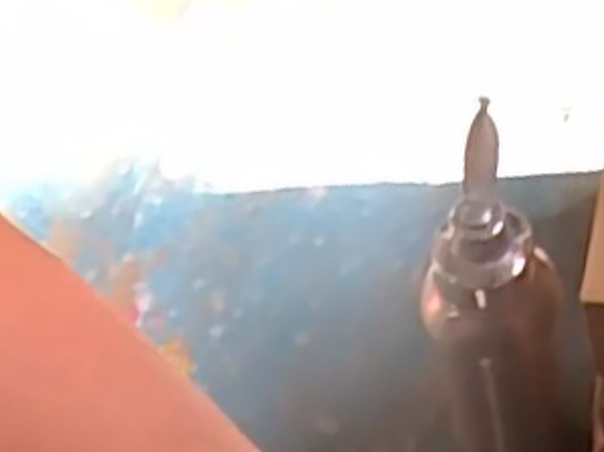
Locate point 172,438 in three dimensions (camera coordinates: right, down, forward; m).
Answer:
(-0.028, 0.047, 0.263)

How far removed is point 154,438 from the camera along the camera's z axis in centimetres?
26.3

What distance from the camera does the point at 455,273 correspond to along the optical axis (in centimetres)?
64.1

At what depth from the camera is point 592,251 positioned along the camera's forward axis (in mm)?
523

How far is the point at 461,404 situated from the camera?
2.413 feet

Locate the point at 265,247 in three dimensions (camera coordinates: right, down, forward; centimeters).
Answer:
(-2.8, 1.8, 98.7)

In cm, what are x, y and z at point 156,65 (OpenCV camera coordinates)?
(-15.6, -17.6, 136.5)

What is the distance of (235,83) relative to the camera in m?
1.354

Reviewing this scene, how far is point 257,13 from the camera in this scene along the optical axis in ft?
4.302

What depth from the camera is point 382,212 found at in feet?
3.241

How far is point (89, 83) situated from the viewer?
138.0 centimetres

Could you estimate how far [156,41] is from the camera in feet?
4.434
